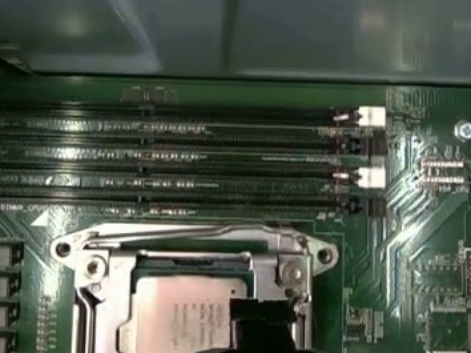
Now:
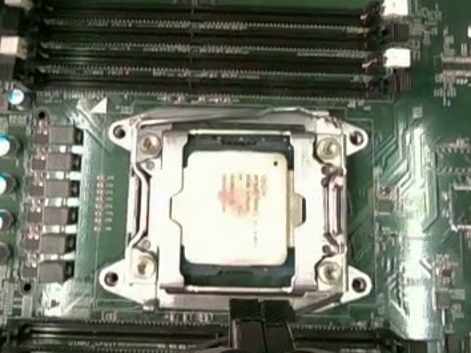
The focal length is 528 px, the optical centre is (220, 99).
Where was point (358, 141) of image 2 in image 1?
[327, 259]
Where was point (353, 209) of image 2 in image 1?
[319, 335]
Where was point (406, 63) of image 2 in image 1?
[380, 183]
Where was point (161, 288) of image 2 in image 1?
out of view
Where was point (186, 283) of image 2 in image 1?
out of view
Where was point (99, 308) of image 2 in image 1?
out of view
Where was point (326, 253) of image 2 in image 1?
out of view
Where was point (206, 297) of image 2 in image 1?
out of view
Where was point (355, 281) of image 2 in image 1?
out of view
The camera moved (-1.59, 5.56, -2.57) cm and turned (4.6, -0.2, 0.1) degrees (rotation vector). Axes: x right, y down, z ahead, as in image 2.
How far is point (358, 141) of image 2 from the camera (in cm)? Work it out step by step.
In image 1: (327, 259)
Lens distortion: small
Corrected for the turn = (327, 259) rotated by (-4.6, 0.2, -0.1) degrees = (332, 306)
Parallax in y = 306 - 141 = 165 px
Pixels from centre = 306 - 99 = 207 px
Depth = (focal length · move down - pixels from centre · move ahead) / parallax = (528 · 5.56 - 207 · (-2.57)) / 165 = (2935.68 - (-531.99)) / 165 = 3467.67 / 165 = 21.0 cm
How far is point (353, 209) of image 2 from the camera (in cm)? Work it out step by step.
In image 1: (319, 335)
Lens distortion: small
Corrected for the turn = (319, 335) rotated by (-4.6, 0.2, -0.1) degrees = (325, 388)
Parallax in y = 388 - 209 = 179 px
Pixels from centre = 388 - 99 = 289 px
Depth = (focal length · move down - pixels from centre · move ahead) / parallax = (528 · 5.56 - 289 · (-2.57)) / 179 = (2935.68 - (-742.73)) / 179 = 3678.41 / 179 = 20.5 cm
